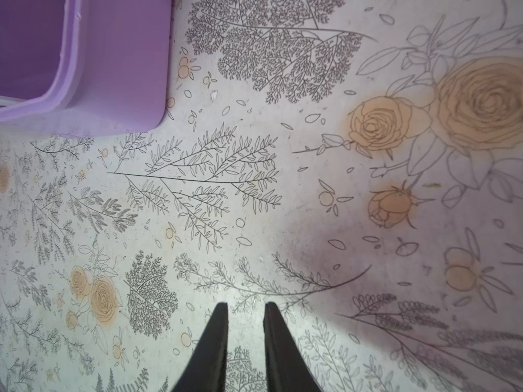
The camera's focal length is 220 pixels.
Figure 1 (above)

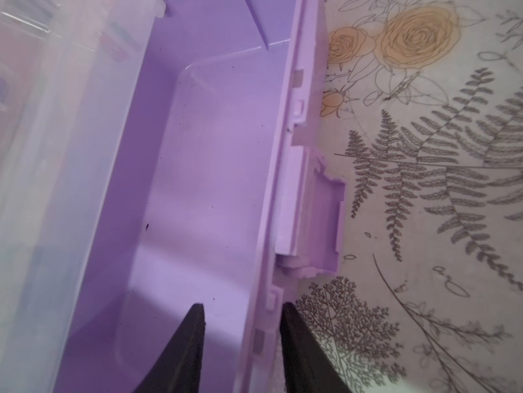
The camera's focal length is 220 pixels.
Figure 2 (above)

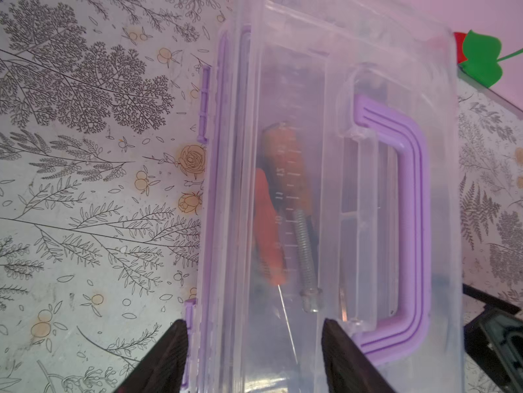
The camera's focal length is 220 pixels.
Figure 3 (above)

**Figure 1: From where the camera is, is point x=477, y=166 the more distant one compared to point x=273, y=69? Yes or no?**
no

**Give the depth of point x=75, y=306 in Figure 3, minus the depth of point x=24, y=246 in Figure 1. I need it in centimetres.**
-8.0 cm

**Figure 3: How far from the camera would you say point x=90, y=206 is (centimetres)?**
roughly 18.5 cm

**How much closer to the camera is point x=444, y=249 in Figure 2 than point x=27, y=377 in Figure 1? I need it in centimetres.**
12.7 cm

